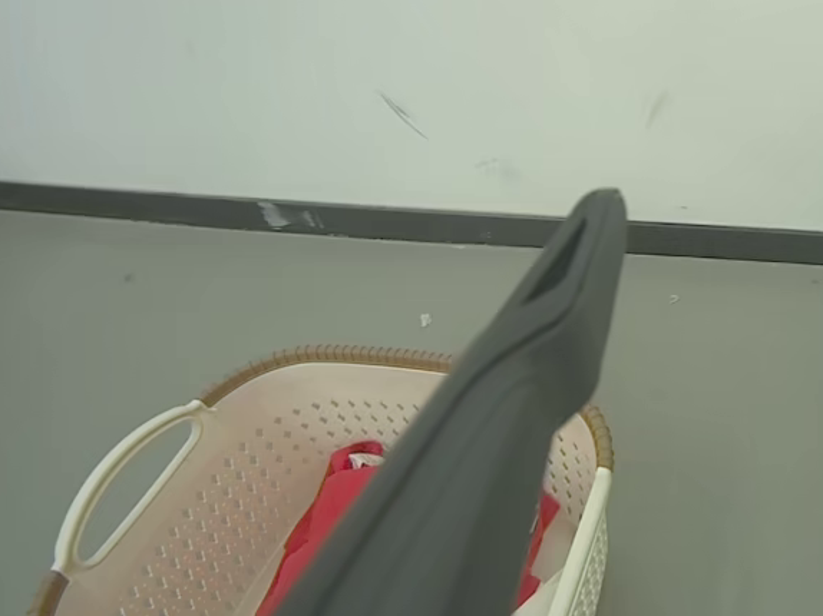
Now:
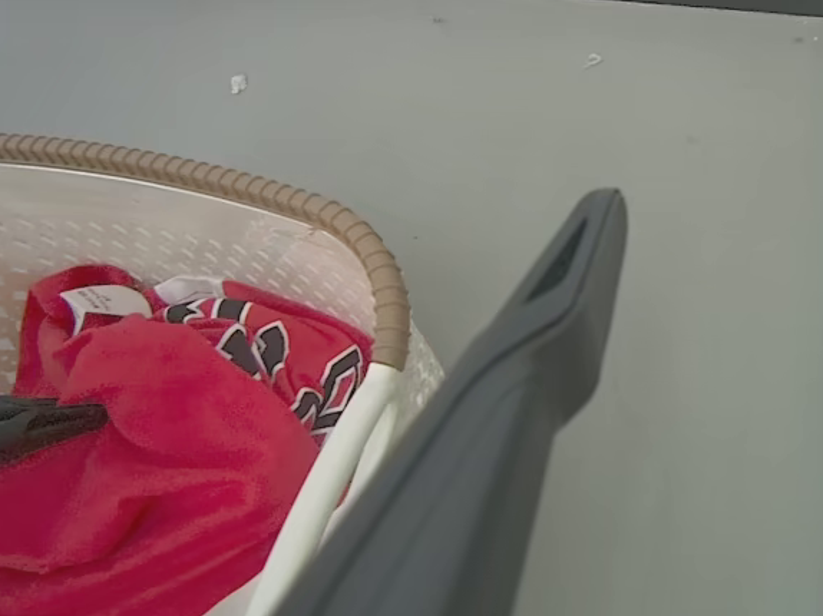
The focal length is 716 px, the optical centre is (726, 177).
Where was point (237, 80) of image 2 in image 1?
[425, 317]
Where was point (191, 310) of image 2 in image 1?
hidden
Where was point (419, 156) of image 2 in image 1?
hidden
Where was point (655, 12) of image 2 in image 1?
[714, 264]
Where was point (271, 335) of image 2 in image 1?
hidden
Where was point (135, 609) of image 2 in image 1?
out of view
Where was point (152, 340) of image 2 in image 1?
hidden
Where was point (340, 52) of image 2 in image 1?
[494, 295]
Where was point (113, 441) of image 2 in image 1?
hidden
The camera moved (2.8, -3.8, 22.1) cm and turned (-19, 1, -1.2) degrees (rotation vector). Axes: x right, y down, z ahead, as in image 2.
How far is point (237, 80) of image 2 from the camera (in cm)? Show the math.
Match in image 1: (425, 317)
Lens distortion: small
Without the rotation = (425, 317) rotated by (19, -1, 1.2) degrees = (412, 71)
Parallax in x = 412 − 237 = 175 px
Pixels from centre = 412 − 726 = -314 px
Depth = (focal length × move right − pixels from centre × move ahead) / parallax = (716 × 2.8 − (-314) × 22.1) / 175 = (2004.8 − (-6939.4)) / 175 = 8944.2 / 175 = 51.1 cm
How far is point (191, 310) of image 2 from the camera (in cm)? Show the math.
Match in image 1: hidden, so can't triangulate
Depth by eye ≈ 33.4 cm
